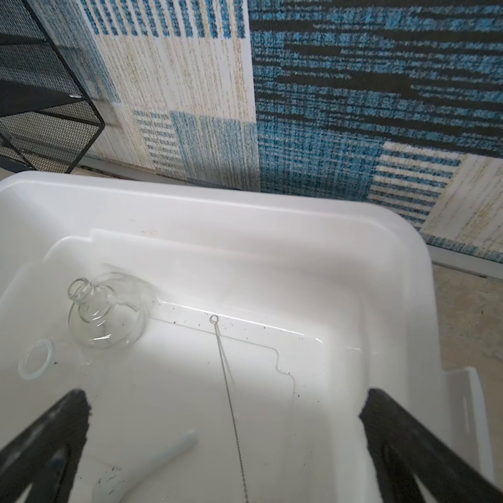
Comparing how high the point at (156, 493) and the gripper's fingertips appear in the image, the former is lower.
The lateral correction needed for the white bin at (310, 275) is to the right.
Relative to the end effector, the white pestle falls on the left.
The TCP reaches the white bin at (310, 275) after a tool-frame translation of 0.067 m to the right, 0.028 m down and 0.123 m forward.
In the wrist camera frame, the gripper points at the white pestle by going down.
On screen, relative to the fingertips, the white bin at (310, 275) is higher.
